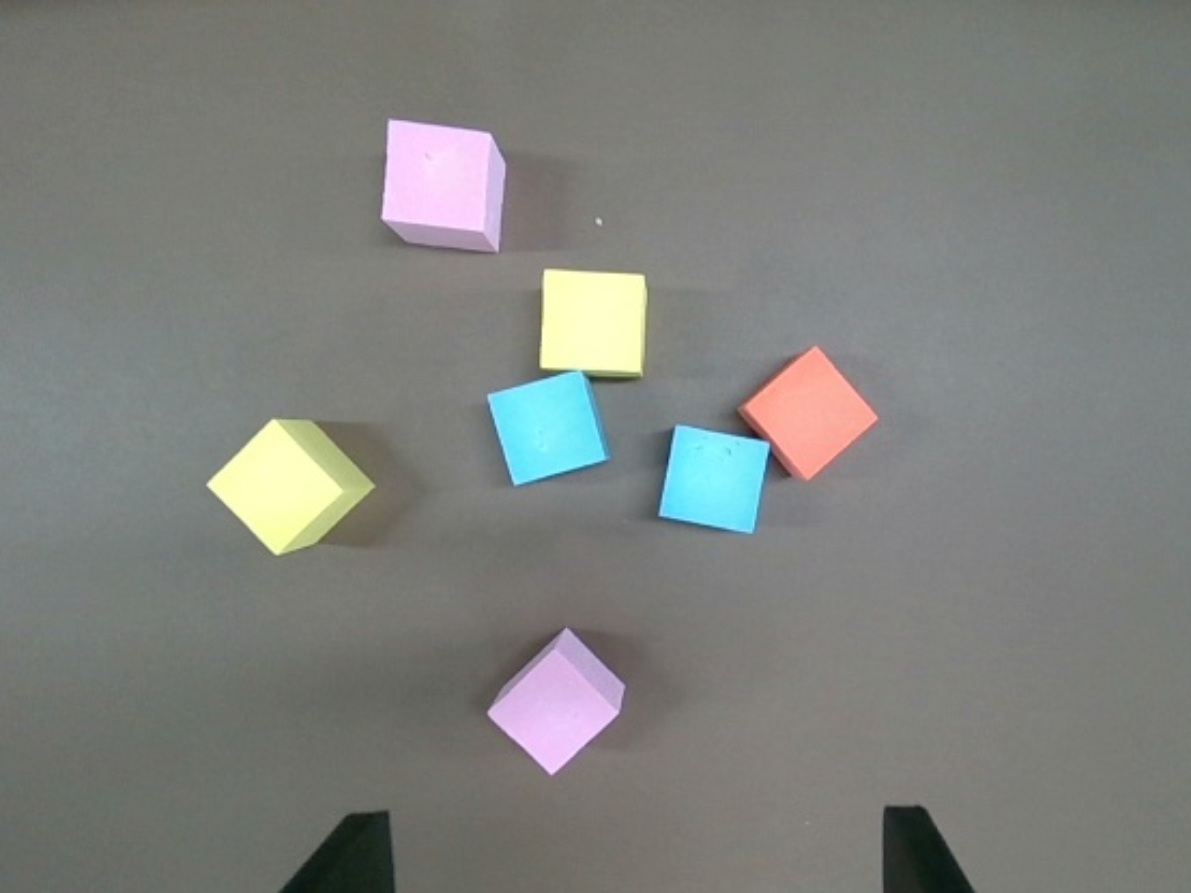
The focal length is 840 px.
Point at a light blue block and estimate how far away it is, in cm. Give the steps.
Position in the image: (547, 418)
Edge pixels: (499, 441), (596, 413)
Apparent size = sqrt((596 - 499)**2 + (441 - 413)**2) = 101 px
True size ~ 6.3 cm
Depth = focal length * true size / apparent size = 840 * 6.3 / 101 = 52.4 cm
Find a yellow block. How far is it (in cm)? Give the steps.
Position in the image: (289, 483)
Edge pixels: (249, 526), (332, 442)
Apparent size = sqrt((332 - 249)**2 + (526 - 442)**2) = 118 px
True size ~ 7.4 cm
Depth = focal length * true size / apparent size = 840 * 7.4 / 118 = 52.7 cm
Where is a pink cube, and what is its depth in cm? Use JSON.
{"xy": [446, 171], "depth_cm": 50.3}
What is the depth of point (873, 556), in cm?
58.8
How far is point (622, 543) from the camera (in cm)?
58.5
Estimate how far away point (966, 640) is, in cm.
59.5
